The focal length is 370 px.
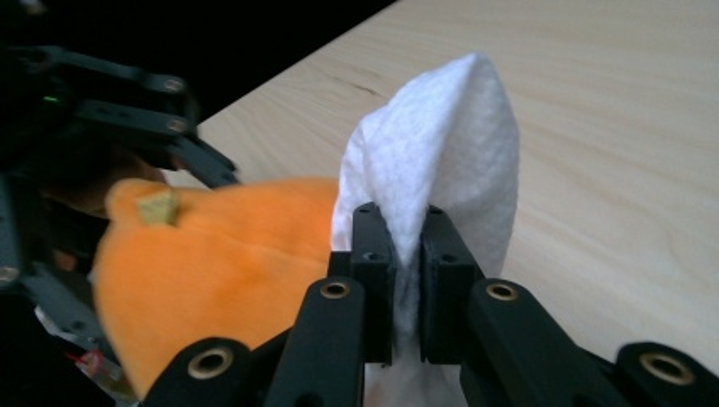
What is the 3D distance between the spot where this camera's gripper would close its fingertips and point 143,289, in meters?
0.085

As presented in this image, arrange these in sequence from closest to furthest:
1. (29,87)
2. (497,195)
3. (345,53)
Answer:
(497,195), (29,87), (345,53)

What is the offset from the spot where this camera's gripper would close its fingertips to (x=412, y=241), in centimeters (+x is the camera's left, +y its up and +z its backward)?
(-0.4, -0.1, 2.5)

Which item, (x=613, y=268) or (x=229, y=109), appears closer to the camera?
(x=613, y=268)

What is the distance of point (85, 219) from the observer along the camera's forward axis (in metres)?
0.177

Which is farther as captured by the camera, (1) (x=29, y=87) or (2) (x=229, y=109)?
(2) (x=229, y=109)

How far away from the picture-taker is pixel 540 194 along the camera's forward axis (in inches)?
8.39

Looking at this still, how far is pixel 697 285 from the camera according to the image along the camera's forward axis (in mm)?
152

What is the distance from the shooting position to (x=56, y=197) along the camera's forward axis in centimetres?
16.5

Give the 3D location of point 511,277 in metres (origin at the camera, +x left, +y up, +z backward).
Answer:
(-0.077, -0.036, -0.184)

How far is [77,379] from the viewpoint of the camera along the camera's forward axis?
412 millimetres

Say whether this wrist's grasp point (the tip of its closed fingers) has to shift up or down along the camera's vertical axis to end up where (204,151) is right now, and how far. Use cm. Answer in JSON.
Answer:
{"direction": "up", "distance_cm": 3.0}

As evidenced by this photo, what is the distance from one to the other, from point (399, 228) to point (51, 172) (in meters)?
0.156

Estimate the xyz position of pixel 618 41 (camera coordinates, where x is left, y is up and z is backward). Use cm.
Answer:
(-20.6, 13.0, -29.0)

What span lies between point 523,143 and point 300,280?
7.85 inches

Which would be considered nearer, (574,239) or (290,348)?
(290,348)

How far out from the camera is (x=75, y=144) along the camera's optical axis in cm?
15.7

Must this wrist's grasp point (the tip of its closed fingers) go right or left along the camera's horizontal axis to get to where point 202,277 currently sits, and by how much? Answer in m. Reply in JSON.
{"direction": "left", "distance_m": 0.057}

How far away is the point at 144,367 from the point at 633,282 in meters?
0.191

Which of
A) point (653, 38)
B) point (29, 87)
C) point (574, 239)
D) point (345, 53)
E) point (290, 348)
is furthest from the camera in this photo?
point (345, 53)

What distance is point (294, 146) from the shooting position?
352mm

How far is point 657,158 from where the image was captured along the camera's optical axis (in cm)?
20.1

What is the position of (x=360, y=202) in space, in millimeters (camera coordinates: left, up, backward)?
(-1, 1, -111)

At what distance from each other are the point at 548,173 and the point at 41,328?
49.2cm

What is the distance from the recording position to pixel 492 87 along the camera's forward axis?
92mm

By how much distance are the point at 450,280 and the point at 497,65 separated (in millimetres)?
309

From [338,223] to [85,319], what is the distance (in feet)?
0.302
